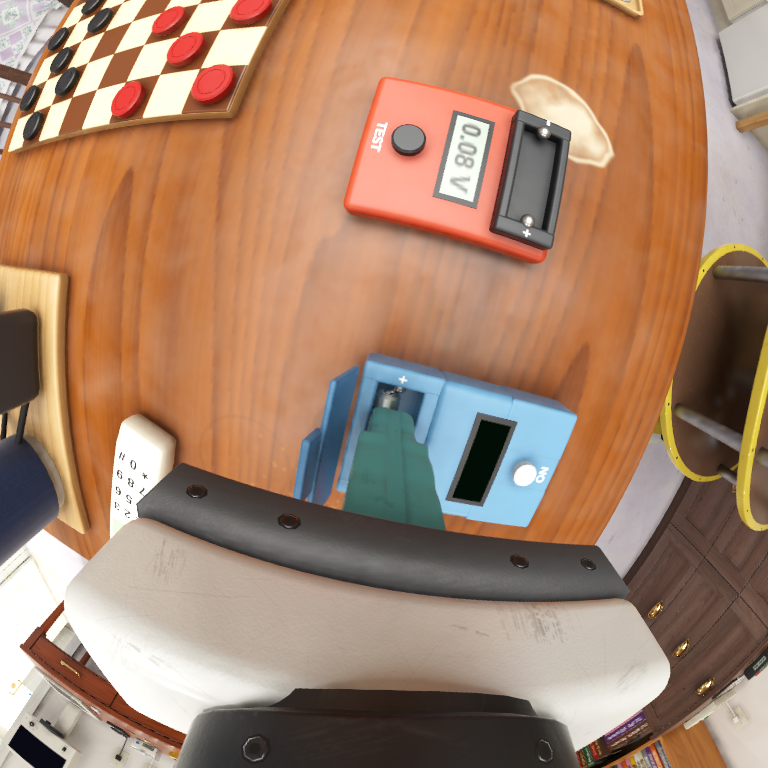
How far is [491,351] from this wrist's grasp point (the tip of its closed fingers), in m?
0.08

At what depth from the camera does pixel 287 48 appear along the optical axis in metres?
0.15

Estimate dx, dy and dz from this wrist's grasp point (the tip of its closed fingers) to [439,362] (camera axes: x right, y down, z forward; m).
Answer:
(0.030, -0.037, 0.017)

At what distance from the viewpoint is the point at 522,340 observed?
19.6cm

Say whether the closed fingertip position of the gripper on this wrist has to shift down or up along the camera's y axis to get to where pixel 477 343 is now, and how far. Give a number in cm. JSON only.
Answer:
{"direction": "up", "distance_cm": 4.8}

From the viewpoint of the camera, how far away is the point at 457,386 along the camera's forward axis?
0.574 ft

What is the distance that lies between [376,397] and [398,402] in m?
0.01

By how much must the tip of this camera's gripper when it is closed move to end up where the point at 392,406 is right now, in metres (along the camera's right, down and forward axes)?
(0.002, -0.013, -0.003)

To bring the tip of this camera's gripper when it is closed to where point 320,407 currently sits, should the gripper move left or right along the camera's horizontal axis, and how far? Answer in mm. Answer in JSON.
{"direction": "left", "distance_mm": 41}

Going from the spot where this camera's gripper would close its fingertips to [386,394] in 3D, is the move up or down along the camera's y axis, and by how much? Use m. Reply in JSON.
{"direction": "up", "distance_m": 0.019}

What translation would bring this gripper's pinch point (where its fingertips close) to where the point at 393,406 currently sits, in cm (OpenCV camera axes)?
(0.3, -1.3, -0.3)

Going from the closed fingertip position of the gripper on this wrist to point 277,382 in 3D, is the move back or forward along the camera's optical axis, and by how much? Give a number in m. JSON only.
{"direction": "forward", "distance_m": 0.022}

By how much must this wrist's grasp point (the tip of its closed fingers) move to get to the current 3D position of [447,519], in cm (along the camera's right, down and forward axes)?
(4.3, 7.2, 4.6)

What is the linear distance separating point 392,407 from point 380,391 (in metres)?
0.01

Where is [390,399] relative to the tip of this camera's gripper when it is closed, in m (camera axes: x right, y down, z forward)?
(0.001, -0.016, -0.004)

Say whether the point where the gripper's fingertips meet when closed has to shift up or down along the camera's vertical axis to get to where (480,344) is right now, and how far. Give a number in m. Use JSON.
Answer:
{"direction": "up", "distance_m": 0.048}

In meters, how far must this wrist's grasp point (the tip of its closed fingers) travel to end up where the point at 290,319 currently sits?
0.09

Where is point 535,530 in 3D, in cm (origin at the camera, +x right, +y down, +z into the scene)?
(11.7, 11.3, 23.3)

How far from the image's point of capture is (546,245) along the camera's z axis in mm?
155
